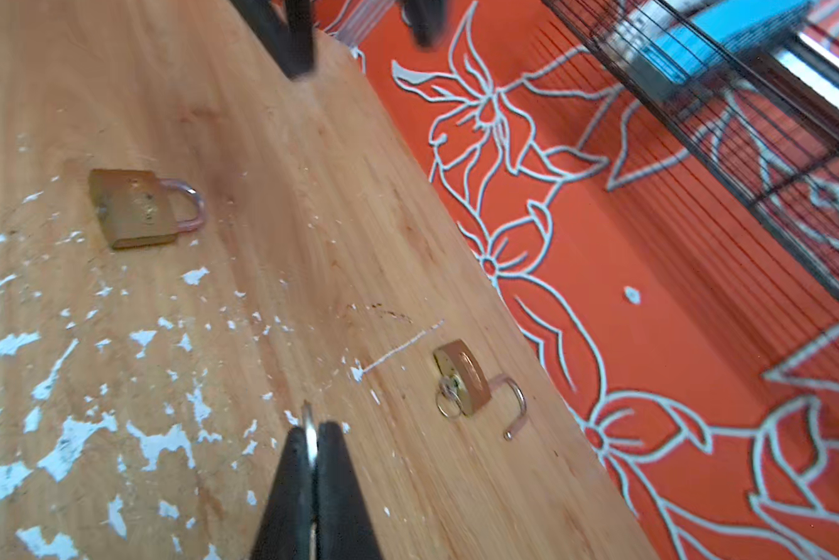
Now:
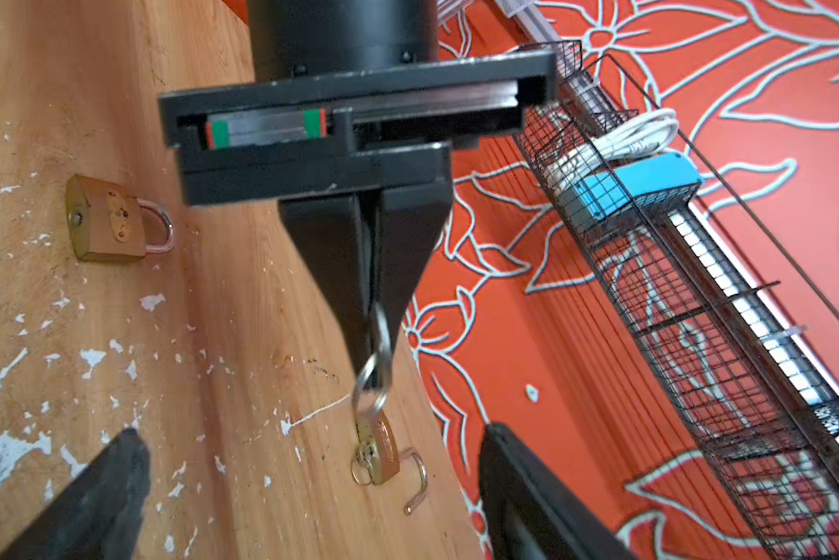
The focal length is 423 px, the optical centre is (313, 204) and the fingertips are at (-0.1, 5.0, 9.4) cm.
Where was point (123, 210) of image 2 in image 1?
[147, 193]
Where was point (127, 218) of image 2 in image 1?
[152, 200]
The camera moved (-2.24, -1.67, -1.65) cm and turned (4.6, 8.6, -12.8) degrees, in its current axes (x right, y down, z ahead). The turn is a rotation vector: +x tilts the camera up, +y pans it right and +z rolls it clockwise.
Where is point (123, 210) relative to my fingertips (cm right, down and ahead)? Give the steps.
In image 1: (147, 193)
Lens distortion: small
Without the rotation = (147, 193) rotated by (-4.6, -8.6, 12.8) degrees = (73, 181)
Disparity in x = 73 - 123 = -50 px
Pixels from centre = 73 - 313 = -240 px
Depth = (focal length * move right - pixels from centre * move ahead) / disparity = (423 * (-2.24) - (-240) * (-1.65)) / (-50) = (-947.52 - 396) / (-50) = -1343.52 / (-50) = 26.9 cm
Right of the camera = (x - centre x) * depth / focal length = (123 - 313) * 26.9 / 423 = -12.1 cm
Down from the camera = (y - centre y) * depth / focal length = (210 - 204) * 26.9 / 423 = 0.4 cm
Offset = (right, down, depth) - fingertips = (-12.1, 0.4, 26.9) - (-0.1, 5.0, 9.4) = (-12.0, -4.6, 17.5) cm
If I closed now, would that point be between the fingertips? no
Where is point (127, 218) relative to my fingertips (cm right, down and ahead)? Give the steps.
In image 1: (152, 200)
Lens distortion: small
Without the rotation = (152, 200) rotated by (-4.6, -8.6, 12.8) degrees = (77, 189)
Disparity in x = 77 - 127 = -50 px
Pixels from centre = 77 - 313 = -236 px
Depth = (focal length * move right - pixels from centre * move ahead) / disparity = (423 * (-2.24) - (-236) * (-1.65)) / (-50) = (-947.52 - 389.4) / (-50) = -1336.92 / (-50) = 26.7 cm
Right of the camera = (x - centre x) * depth / focal length = (127 - 313) * 26.7 / 423 = -11.7 cm
Down from the camera = (y - centre y) * depth / focal length = (218 - 204) * 26.7 / 423 = 0.9 cm
Offset = (right, down, depth) - fingertips = (-11.7, 0.9, 26.7) - (-0.1, 5.0, 9.4) = (-11.6, -4.1, 17.3) cm
If I closed now, would that point be between the fingertips? no
